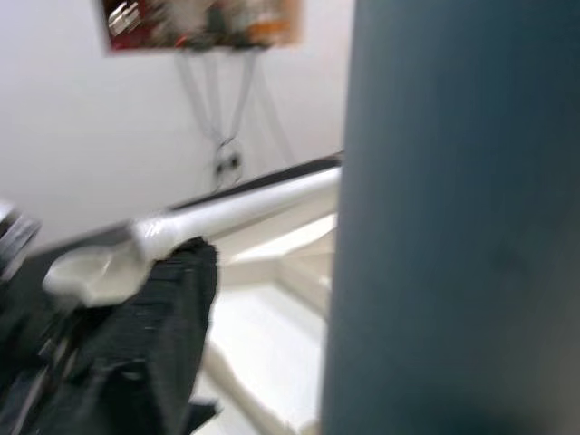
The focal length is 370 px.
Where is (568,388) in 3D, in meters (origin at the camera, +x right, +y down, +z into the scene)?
(0.058, 0.037, 0.076)

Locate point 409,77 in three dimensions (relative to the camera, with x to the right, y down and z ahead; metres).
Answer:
(0.023, -0.025, 0.068)

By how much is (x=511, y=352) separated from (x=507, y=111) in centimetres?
5.5

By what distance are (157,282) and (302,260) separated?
344 mm

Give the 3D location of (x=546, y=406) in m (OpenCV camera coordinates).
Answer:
(0.055, 0.042, 0.078)

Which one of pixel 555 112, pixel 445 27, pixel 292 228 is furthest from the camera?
pixel 292 228

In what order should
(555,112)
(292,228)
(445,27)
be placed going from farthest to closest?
(292,228) → (445,27) → (555,112)

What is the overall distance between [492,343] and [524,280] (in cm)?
1.6

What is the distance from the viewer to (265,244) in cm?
45.4

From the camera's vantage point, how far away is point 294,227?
1.613 feet

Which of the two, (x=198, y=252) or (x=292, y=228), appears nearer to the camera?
(x=198, y=252)

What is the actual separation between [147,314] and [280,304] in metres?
0.307

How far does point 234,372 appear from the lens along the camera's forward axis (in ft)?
0.952

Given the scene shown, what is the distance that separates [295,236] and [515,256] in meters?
0.408

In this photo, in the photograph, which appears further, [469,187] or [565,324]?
[565,324]

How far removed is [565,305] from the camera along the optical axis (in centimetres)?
6.8

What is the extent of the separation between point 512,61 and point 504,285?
40 mm

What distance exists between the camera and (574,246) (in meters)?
0.063

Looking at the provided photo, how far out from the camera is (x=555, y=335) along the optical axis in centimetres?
7.1

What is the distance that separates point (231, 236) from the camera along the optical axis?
0.480 meters

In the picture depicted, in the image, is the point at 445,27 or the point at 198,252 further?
the point at 198,252

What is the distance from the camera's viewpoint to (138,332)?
64 mm

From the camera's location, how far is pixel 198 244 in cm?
10.8
